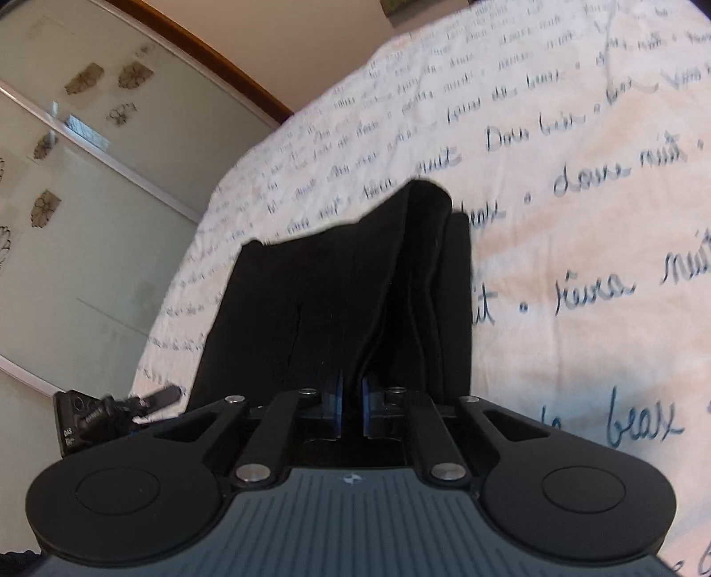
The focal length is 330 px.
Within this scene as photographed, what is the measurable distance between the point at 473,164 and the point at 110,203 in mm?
1111

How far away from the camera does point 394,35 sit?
39.75 inches

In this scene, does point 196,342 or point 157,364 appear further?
point 157,364

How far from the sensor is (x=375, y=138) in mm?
341

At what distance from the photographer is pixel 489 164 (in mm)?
203

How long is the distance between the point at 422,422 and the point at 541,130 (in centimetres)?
21.3

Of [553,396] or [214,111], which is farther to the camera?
[214,111]

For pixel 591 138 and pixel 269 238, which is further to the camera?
pixel 269 238

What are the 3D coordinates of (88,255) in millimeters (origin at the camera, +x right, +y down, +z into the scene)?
(-819, -140, 776)

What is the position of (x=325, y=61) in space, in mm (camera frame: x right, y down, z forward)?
(-131, -1057, 1188)

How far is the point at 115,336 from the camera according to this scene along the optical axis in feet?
2.670

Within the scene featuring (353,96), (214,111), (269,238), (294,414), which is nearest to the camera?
(294,414)

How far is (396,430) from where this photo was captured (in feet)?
0.299

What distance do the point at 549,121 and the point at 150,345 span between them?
0.718 m

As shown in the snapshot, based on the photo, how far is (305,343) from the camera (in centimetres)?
21.6

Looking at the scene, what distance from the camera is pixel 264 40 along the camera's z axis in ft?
3.628

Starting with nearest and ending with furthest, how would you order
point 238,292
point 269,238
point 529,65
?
point 529,65 → point 238,292 → point 269,238

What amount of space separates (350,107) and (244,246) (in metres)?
0.267

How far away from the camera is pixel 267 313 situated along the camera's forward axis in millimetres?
281

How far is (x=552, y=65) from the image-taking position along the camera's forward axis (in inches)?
7.73

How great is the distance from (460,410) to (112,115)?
1414mm

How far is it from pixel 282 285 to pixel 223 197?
542 mm

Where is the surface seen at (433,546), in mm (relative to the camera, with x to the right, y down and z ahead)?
(12, 37, 40)
